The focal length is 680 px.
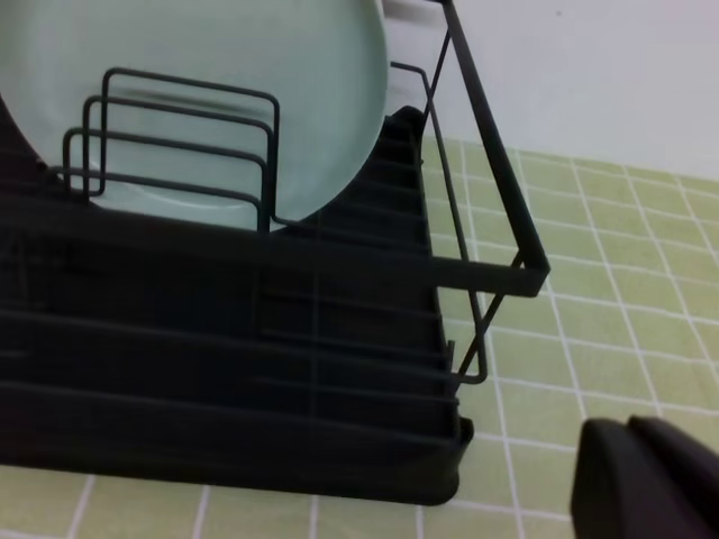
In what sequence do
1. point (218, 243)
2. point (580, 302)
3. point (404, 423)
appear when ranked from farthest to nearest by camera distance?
point (580, 302), point (404, 423), point (218, 243)

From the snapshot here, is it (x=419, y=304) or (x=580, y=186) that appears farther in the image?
(x=580, y=186)

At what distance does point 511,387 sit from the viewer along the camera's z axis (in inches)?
17.44

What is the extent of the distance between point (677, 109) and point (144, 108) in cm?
51.4

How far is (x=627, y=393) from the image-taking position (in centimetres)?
46.3

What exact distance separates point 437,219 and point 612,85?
0.238 m

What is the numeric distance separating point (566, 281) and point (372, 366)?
0.712 feet

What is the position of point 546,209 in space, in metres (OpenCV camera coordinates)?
(0.180, -0.072, 0.618)

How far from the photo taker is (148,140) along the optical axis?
17.03 inches

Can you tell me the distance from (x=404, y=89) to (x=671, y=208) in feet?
0.936

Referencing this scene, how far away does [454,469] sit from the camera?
0.357m

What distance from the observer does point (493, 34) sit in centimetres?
61.1

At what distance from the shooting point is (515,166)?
2.188 feet

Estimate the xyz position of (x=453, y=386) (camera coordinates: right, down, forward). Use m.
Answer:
(0.057, 0.052, 0.368)

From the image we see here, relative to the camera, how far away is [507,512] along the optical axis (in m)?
0.373

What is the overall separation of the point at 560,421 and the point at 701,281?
24.6cm

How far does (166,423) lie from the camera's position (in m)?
0.334

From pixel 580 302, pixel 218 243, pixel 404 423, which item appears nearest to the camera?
pixel 218 243

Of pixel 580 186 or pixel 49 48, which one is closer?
pixel 49 48

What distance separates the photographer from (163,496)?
1.108 ft

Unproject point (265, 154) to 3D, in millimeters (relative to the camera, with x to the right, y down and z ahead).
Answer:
(-54, -90, 456)

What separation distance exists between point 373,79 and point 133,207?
17.4cm

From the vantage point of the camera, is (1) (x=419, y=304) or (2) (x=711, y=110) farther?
(2) (x=711, y=110)
